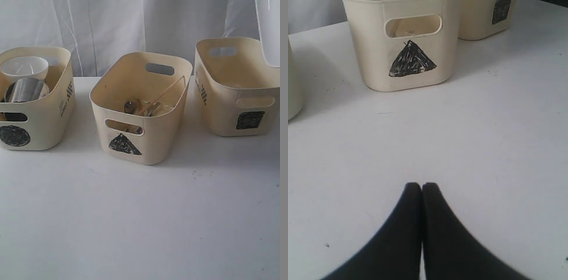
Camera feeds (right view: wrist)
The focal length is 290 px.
> I wonder if the square bin at <486, 17> is further away from the camera than the triangle bin at <403, 44>. Yes or no?
yes
> More than 680 mm between the camera and the point at <538, 220>? Yes or no?
no
> How far apart are the triangle bin at <403, 44> and the square bin at <486, 17> in real space, point to point? Roughly is fine. Tell me briefly.
About 260 mm, straight-line.
> For the point at <554, 160> and the point at <353, 84>, which is farther from the camera? Tell me briefly.
I'd go with the point at <353, 84>.
> From this vantage point, how far off is the point at <491, 189>? Roughly is fine. Tell me briefly.
Approximately 307 mm.
> Tell me the distance from the camera to the point at <370, 90>. Roughly is fine. Tell me briefly.
That's 470 mm.
> From where the camera sits, does the point at <479, 11> lie nearer than the point at <516, 118>? Yes or no?
no
> I need the actual distance from the point at <554, 160> to the point at <516, 118>, not the on-screen one. Roughly is fine. Tell me briefly.
approx 87 mm
